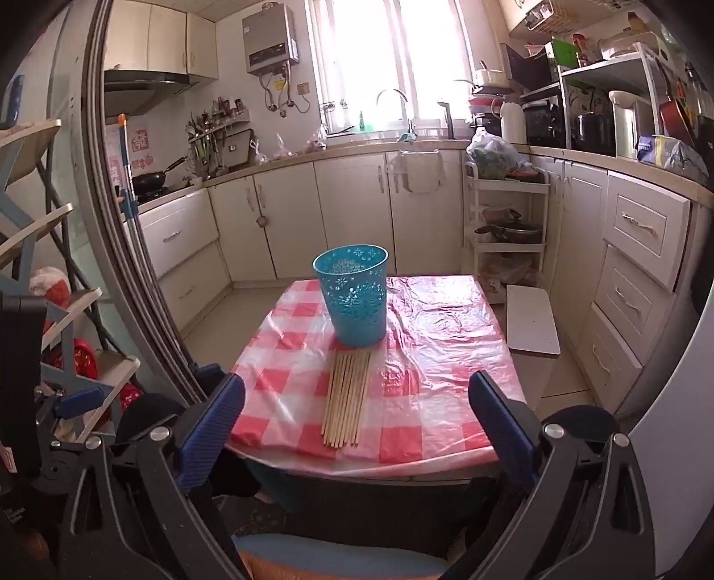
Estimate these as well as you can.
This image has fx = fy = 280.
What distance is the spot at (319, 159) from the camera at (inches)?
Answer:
Around 51.2 inches.
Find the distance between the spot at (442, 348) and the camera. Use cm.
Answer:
Around 49.1 centimetres.
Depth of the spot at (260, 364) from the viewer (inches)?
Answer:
Around 20.2 inches.
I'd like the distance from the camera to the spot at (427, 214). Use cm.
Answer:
Around 136.3 centimetres.
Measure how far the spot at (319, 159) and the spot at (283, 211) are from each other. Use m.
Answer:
Around 0.362 metres.
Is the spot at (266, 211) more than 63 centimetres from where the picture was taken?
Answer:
Yes.
